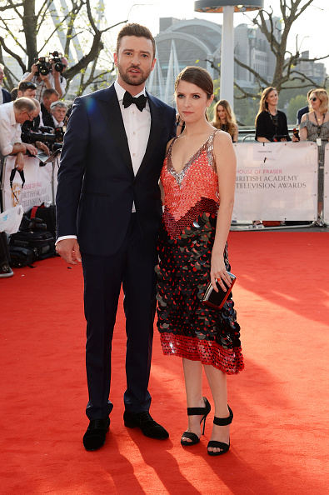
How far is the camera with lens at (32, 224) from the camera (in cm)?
859.4
